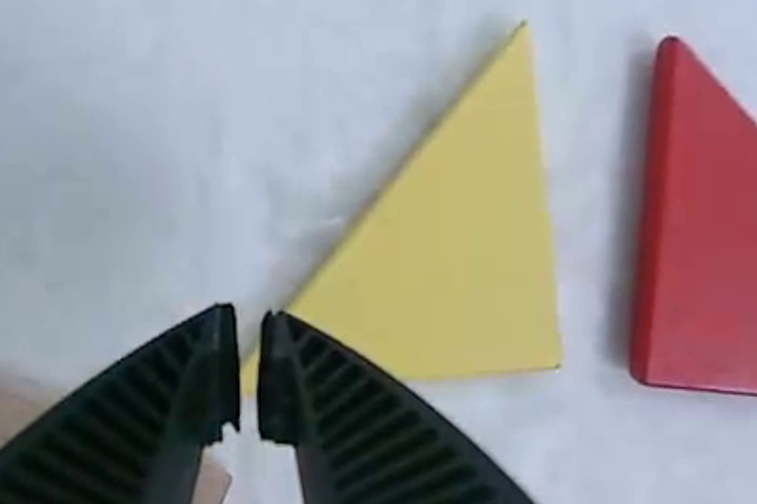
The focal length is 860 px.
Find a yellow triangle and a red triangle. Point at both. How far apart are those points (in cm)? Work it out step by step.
Yellow triangle: pixel (452, 257), depth: about 17.7 cm
Red triangle: pixel (733, 236), depth: about 16.8 cm
Offset in the image plane: about 5.3 cm
Depth offset = 17.7 - 16.8 = 0.9 cm
Distance = sqrt(offset in the image plane^2 + depth offset^2) = sqrt(5.3^2 + 0.9^2) = 5.4 cm
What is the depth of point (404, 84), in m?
0.183
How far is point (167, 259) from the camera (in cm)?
19.2
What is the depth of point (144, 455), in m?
0.098
